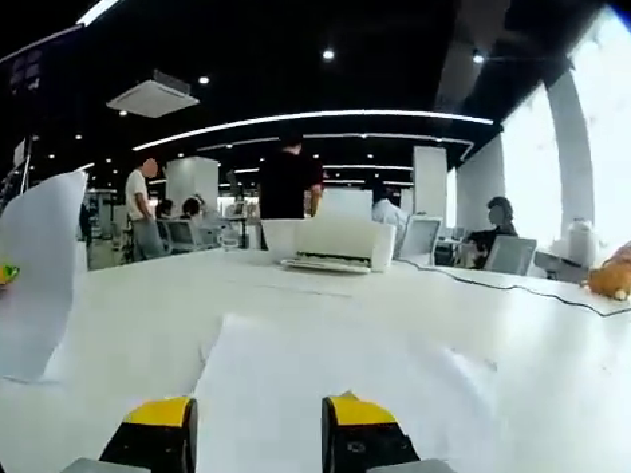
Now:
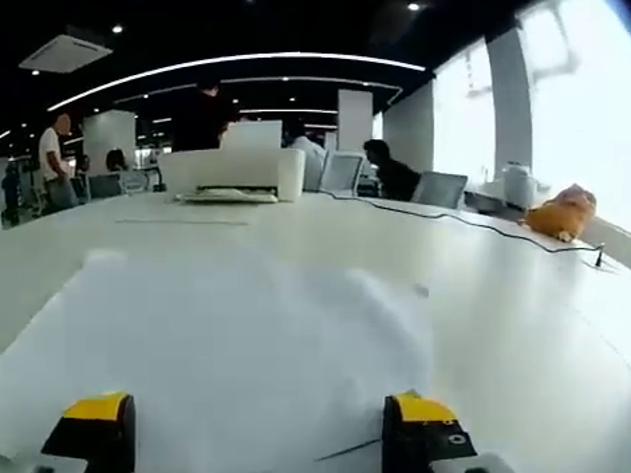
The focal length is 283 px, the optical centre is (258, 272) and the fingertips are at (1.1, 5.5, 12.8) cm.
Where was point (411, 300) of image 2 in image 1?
[484, 374]
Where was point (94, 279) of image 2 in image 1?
[238, 343]
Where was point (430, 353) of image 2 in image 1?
[497, 421]
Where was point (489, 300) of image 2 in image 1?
[549, 372]
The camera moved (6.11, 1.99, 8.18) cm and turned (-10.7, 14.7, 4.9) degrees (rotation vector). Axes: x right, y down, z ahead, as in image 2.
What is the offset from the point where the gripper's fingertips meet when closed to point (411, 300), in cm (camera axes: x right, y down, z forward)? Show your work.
Same point in image 1: (484, 374)
Lens distortion: too large to triangulate
Depth by eye ~ 21.5 cm
Right of the camera ~ 13.1 cm
Down from the camera ~ 2.4 cm
Offset = (right, down, depth) - fingertips = (13.1, 2.4, 21.5) - (1.1, 5.5, 12.8) = (12.0, -3.1, 8.7) cm
Would the fingertips close on that exact spot? no
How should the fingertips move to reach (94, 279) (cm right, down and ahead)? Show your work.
Same point in image 1: (238, 343)
Lens distortion: too large to triangulate
Depth by eye ~ 25.7 cm
Right of the camera ~ -16.9 cm
Down from the camera ~ 0.7 cm
Offset = (right, down, depth) - fingertips = (-16.9, 0.7, 25.7) - (1.1, 5.5, 12.8) = (-18.0, -4.8, 12.9) cm
Would the fingertips close on that exact spot? no
